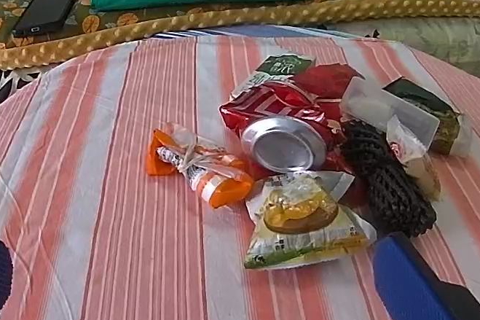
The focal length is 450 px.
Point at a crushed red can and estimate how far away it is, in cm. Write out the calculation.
Pixel: (284, 133)
Edges: (242, 145), (326, 145)
Apparent size = 326 − 242 = 84 px
Actual size ≈ 6.4 cm
Distance from the camera = focal length × actual size ÷ apparent size = 450 × 6.4 ÷ 84 = 34.3 cm
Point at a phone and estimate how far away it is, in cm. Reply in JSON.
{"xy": [45, 11], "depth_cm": 64.1}
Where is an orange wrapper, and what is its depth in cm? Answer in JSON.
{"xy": [197, 167], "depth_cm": 35.4}
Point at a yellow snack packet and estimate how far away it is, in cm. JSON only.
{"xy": [300, 222], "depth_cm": 28.9}
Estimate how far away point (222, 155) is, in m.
0.37
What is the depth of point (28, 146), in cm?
43.2
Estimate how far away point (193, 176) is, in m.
0.35
